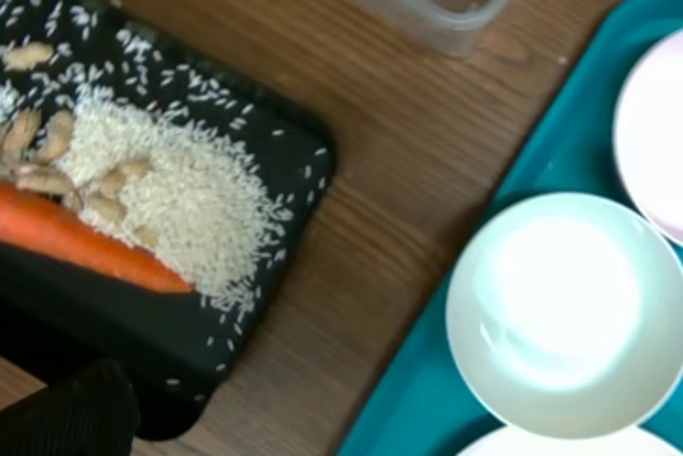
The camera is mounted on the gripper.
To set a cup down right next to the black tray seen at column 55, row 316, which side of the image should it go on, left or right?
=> left
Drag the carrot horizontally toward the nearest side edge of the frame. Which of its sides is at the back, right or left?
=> right
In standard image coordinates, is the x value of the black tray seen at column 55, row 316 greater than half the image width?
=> no
